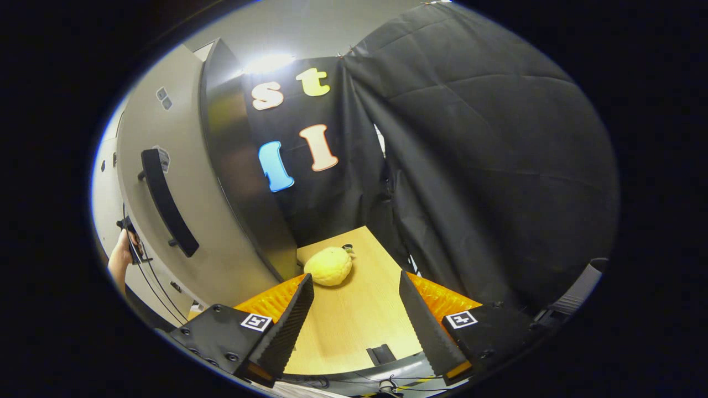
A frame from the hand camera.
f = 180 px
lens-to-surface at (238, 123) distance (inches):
15.2
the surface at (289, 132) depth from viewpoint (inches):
35.6
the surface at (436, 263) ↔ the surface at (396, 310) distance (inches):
17.8
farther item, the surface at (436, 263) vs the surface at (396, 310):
surface at (436, 263)
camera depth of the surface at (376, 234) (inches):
45.3
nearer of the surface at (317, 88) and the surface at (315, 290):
surface at (315, 290)
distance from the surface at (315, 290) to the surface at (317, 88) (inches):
50.0
